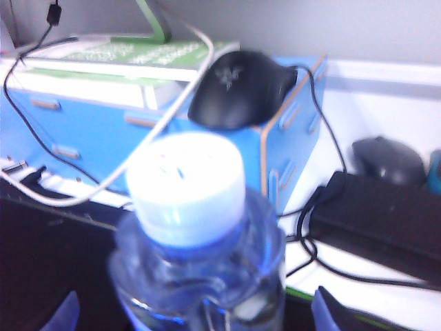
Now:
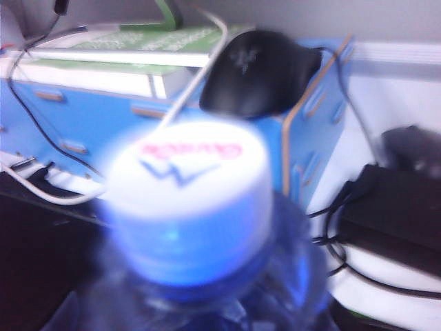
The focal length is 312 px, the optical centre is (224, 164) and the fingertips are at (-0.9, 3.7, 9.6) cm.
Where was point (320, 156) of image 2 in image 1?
[295, 164]
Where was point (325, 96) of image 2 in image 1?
[299, 109]
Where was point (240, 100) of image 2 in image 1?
[224, 113]
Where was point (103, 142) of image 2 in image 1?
[94, 147]
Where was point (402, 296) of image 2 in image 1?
[362, 285]
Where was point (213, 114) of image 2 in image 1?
[201, 125]
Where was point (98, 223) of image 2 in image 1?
[92, 222]
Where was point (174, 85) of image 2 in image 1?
[165, 97]
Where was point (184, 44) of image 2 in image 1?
[173, 58]
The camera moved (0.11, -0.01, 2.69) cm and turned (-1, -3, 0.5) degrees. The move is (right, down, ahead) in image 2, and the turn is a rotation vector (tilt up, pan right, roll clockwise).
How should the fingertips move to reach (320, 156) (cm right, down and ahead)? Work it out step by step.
Same point in image 1: (295, 164)
Lens distortion: small
With the camera's turn undone = (295, 164) rotated by (1, 3, -0.5) degrees = (312, 158)
Disparity in x = 312 - 320 = -8 px, too small to triangulate
Depth by eye ~ 28.6 cm
Right of the camera = (x - centre x) * depth / focal length = (320 - 224) * 28.6 / 312 = 8.8 cm
Down from the camera = (y - centre y) * depth / focal length = (156 - 164) * 28.6 / 312 = -0.7 cm
From the fingertips = (right, down, depth) - fingertips = (8.8, -0.7, 28.6) - (-0.9, 3.7, 9.6) = (9.7, -4.4, 19.0) cm
Is that point where the fingertips would close? no
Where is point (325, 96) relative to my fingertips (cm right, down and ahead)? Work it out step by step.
Same point in image 1: (299, 109)
Lens distortion: small
With the camera's turn undone = (299, 109) rotated by (1, 3, -0.5) degrees = (316, 102)
Disparity in x = 316 - 325 = -9 px, too small to triangulate
Depth by eye ~ 26.1 cm
Right of the camera = (x - centre x) * depth / focal length = (325 - 224) * 26.1 / 312 = 8.4 cm
Down from the camera = (y - centre y) * depth / focal length = (96 - 164) * 26.1 / 312 = -5.7 cm
From the fingertips = (right, down, depth) - fingertips = (8.4, -5.7, 26.1) - (-0.9, 3.7, 9.6) = (9.3, -9.4, 16.5) cm
Is that point where the fingertips would close? no
